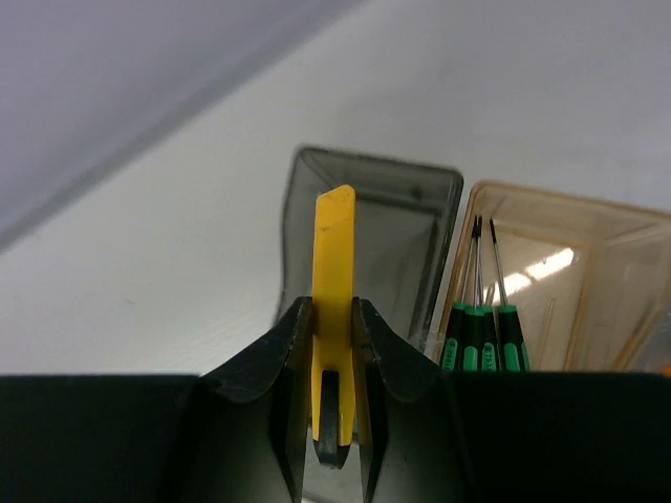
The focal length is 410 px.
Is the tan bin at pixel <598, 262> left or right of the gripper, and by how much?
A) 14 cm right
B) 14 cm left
A
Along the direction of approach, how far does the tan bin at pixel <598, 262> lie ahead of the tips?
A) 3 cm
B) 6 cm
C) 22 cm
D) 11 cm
B
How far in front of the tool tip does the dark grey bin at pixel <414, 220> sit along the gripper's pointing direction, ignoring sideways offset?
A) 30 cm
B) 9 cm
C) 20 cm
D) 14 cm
B
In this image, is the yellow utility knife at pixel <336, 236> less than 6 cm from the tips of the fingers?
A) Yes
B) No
A
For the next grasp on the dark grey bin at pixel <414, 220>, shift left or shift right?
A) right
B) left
A
